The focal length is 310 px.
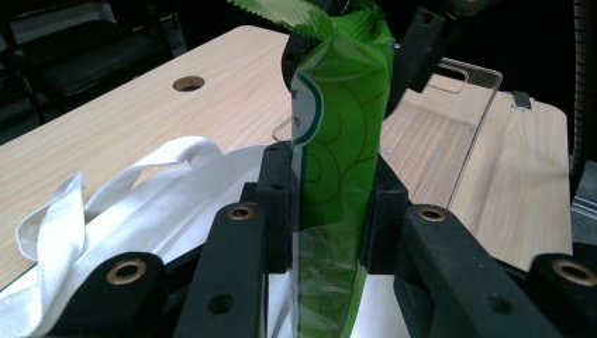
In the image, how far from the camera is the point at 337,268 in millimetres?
93

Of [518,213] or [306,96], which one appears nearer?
[306,96]

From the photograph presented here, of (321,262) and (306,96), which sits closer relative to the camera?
(306,96)

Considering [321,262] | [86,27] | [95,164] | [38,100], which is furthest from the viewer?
[86,27]

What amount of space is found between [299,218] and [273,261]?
1.4cm

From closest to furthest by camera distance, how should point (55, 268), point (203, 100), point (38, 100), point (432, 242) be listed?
point (432, 242) < point (55, 268) < point (203, 100) < point (38, 100)

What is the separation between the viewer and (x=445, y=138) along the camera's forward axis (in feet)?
1.289

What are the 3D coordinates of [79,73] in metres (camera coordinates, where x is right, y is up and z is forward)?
(-0.636, 0.276, 0.884)

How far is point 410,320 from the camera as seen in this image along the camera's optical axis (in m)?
0.072

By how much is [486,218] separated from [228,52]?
483mm

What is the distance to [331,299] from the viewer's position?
0.327 ft

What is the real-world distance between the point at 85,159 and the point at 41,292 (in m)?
0.249

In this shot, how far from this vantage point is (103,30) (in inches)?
42.42

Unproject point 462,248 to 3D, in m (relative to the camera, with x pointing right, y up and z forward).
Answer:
(0.035, -0.017, 0.063)

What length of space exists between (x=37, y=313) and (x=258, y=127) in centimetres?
29.6

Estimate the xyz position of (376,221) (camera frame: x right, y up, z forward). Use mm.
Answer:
(21, -14, 82)

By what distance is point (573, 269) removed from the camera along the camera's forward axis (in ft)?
0.199

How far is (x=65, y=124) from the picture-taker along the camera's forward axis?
0.399 metres

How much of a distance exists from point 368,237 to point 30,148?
1.457 feet

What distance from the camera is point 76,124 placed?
39.9 centimetres

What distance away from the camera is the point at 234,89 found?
47.0 cm

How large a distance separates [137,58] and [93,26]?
29.5cm
